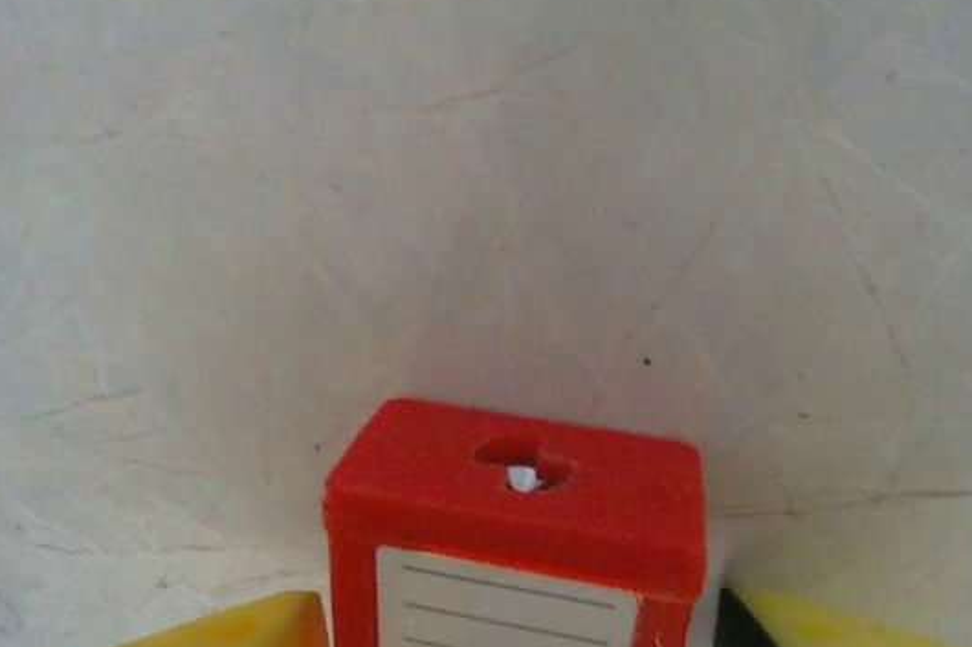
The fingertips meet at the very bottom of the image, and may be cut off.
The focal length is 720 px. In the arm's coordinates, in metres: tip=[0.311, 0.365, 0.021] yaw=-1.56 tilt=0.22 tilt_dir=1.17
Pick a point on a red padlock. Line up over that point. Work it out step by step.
Red padlock: at (516, 620)
Where the gripper would land: (521, 627)
Error right in the picture ~ 0.003 m
Error up in the picture ~ 0.015 m
Picture right, in the arm's axes = (cos(yaw), sin(yaw)) = (cos(-1.56), sin(-1.56)) = (0.011, -1.000)
Picture up, in the arm's axes = (-sin(yaw), cos(yaw)) = (1.000, 0.011)
Move = error right * picture right + error up * picture up = 0.003 * (0.011, -1.000) + 0.015 * (1.000, 0.011) = (0.015, -0.003) m
New position = tip + move = (0.311, 0.365) + (0.015, -0.003) = (0.326, 0.362) m
Length of the move = sqrt(0.015**2 + (-0.003)**2) = 0.015 m
Lined up before moving (within 0.02 m)? 0.015 < 0.02, so yes
